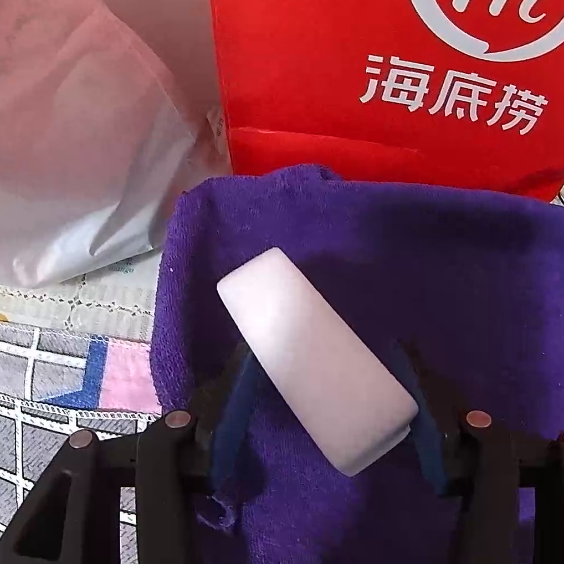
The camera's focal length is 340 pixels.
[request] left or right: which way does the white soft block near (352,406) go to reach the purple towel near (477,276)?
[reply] Right.
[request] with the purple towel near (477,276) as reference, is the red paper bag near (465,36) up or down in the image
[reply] Up.
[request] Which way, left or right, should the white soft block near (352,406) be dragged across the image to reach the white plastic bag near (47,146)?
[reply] Left.
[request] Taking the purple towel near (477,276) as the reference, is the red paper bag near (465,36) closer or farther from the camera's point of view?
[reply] Closer.
